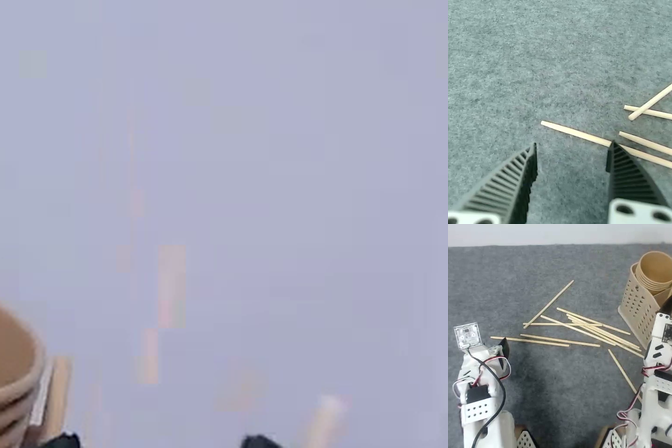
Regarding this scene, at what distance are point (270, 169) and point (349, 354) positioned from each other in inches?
6.01

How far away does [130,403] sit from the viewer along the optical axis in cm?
47.9

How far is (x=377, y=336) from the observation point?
0.561 m

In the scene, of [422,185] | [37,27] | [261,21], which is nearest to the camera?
[37,27]

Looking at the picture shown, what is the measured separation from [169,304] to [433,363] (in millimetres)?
226

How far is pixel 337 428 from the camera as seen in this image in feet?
1.847

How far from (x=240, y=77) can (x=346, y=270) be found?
0.499 ft

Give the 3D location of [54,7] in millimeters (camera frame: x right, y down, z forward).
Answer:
(-87, -111, 410)

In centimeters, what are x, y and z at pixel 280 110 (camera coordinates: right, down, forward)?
(3.3, -6.7, 48.4)

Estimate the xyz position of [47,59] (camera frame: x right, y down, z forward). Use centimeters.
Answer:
(-9.2, -8.6, 41.3)

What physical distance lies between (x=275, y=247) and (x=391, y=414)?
0.174 m

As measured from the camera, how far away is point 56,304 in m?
0.443

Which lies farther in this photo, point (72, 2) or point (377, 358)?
point (377, 358)

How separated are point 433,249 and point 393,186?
0.062 meters

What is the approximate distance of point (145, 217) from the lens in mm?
458

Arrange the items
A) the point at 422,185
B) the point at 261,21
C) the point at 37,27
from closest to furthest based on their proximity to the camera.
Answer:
the point at 37,27, the point at 261,21, the point at 422,185

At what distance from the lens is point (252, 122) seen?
0.477 meters

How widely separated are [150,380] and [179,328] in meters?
0.038

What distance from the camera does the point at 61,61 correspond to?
1.368 ft

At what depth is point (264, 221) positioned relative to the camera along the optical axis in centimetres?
49.6

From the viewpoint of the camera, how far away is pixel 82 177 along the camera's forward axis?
43.5cm

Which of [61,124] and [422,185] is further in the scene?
[422,185]

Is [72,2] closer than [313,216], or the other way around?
[72,2]
